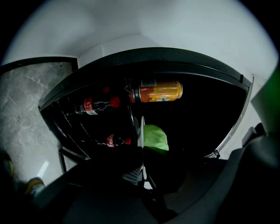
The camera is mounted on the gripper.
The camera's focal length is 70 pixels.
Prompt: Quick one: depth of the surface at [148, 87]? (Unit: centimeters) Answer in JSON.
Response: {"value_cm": 11.5}

